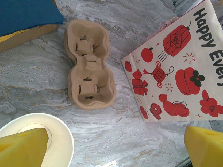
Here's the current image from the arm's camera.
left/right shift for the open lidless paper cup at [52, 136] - 11 cm to the left.
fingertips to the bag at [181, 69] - 24 cm.
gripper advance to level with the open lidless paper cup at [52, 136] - 11 cm.
